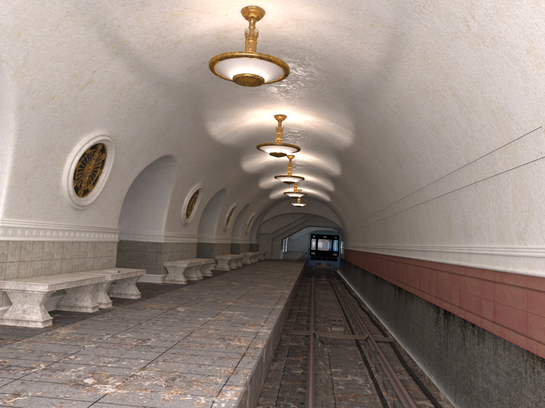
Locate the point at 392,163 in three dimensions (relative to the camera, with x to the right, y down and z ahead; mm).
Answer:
(2356, -789, 9267)

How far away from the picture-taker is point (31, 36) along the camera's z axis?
4.75 metres

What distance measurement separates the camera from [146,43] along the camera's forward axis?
20.0 feet

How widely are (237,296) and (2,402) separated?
6.54 metres

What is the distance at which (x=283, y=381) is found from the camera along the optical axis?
7351 millimetres

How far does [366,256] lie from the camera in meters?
17.5

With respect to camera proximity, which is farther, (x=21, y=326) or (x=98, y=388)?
(x=21, y=326)

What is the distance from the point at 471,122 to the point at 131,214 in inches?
340

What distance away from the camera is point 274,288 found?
11556 millimetres

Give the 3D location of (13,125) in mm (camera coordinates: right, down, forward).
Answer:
(-2916, -882, 5304)

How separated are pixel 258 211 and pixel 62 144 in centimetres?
2002

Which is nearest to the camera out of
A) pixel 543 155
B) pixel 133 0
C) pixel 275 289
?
pixel 543 155

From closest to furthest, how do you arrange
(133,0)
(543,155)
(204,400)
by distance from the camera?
1. (204,400)
2. (543,155)
3. (133,0)

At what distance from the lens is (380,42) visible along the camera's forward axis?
5.60 metres

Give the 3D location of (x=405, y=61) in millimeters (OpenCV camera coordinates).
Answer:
(1572, -1678, 5564)

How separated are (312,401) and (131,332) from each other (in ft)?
7.72

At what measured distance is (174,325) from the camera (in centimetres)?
604

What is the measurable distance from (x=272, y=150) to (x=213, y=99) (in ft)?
6.78

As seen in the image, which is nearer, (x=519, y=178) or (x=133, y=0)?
(x=519, y=178)

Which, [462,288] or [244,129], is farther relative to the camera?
[244,129]

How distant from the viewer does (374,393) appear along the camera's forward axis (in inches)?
292

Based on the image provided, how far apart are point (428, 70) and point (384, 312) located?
9243 millimetres

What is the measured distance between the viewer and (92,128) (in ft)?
22.2
